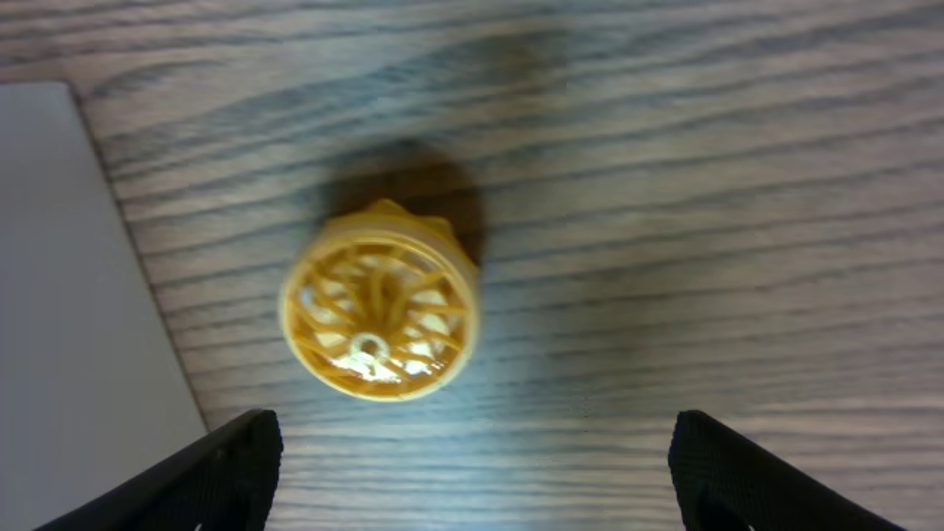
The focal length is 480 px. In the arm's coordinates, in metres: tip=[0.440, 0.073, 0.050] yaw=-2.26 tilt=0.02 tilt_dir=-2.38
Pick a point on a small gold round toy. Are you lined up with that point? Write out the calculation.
Small gold round toy: at (381, 322)
Going straight down, the gripper lands at: (465, 348)
Error right in the image ≈ -0.020 m
Error up in the image ≈ 0.012 m
Image right, in the arm's axes = (cos(yaw), sin(yaw)) = (cos(-2.26), sin(-2.26)) = (-0.636, -0.772)
Image up, in the arm's axes = (-sin(yaw), cos(yaw)) = (0.772, -0.636)
Move = error right × image right + error up × image up = -0.020 × (-0.636, -0.772) + 0.012 × (0.772, -0.636) = (0.022, 0.008) m
Goal = tip + move = (0.440, 0.073) + (0.022, 0.008) = (0.462, 0.081) m
Length of the move = √(0.022² + 0.008²) = 0.023 m
Lined up (within 0.02 m)? 0.023 ≥ 0.02, so no
